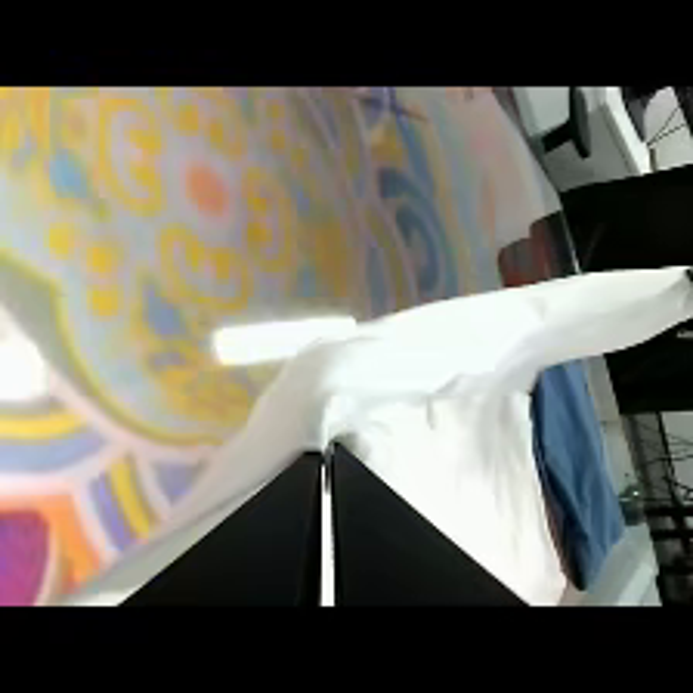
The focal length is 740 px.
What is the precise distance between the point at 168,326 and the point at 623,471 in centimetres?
89.0

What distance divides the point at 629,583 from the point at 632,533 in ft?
0.261

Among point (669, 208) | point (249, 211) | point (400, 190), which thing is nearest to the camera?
point (249, 211)

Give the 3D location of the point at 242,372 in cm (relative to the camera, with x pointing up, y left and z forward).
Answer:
(-0.9, 5.0, 46.9)

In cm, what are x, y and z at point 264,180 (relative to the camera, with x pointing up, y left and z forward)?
(12.8, 4.2, 53.5)

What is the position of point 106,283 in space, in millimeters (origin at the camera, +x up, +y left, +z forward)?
(41, 117, 402)

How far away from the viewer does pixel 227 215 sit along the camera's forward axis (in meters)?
0.495

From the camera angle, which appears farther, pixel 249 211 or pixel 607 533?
pixel 607 533

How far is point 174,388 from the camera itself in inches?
16.57

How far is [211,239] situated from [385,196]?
24.9 centimetres

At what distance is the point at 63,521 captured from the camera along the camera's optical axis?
13.70 inches

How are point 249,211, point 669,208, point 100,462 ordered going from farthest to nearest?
point 669,208
point 249,211
point 100,462

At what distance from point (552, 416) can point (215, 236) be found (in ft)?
1.784

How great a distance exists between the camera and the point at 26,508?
334mm

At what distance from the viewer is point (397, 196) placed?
2.296 feet

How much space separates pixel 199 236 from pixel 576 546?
2.008 feet

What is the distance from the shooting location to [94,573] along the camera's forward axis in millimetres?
356

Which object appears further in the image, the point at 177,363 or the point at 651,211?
the point at 651,211

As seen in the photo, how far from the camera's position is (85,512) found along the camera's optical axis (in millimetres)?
353

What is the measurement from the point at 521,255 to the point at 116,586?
71.1 cm

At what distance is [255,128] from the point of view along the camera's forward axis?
0.539 meters

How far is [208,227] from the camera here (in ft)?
1.572

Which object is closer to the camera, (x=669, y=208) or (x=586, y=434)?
(x=586, y=434)
